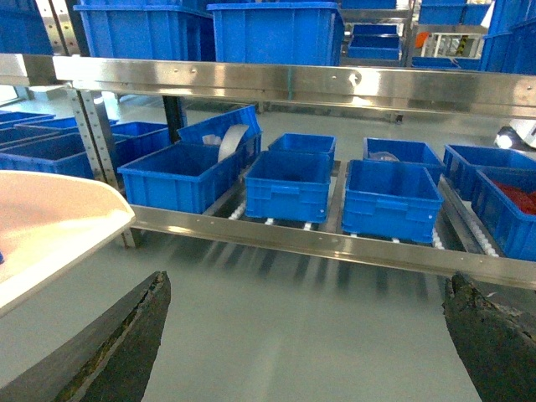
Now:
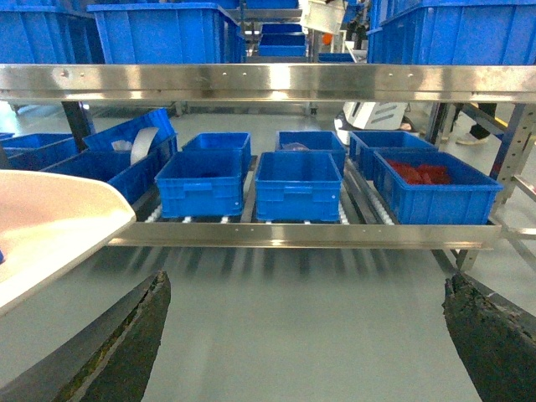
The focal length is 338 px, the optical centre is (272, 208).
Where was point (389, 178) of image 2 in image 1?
[496, 203]
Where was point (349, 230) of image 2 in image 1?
[444, 256]
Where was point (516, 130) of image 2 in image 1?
out of view
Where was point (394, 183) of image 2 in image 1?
[504, 210]
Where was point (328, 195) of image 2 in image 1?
[424, 214]
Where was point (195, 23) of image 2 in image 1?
[311, 23]
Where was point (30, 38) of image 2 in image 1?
[152, 36]
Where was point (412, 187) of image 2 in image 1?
[527, 217]
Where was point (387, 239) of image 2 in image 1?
[488, 271]
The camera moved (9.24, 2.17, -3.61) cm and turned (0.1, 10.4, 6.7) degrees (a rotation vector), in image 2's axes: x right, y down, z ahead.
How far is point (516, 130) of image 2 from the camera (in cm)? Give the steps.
Same point in image 1: out of view, so can't triangulate
Estimated depth ~ 114.7 cm
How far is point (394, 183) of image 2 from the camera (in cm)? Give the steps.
Same point in image 1: (504, 210)
Lens distortion: small
Without the rotation = (504, 210) rotated by (-0.1, -10.4, -6.7) degrees = (422, 189)
Parallax in x = 422 - 394 = 28 px
Pixels from centre = 422 - 272 = 150 px
Depth = (focal length * move right - pixels from centre * move ahead) / parallax = (338 * 9.24 - 150 * (-3.61)) / 28 = (3123.12 - (-541.5)) / 28 = 3664.62 / 28 = 130.9 cm
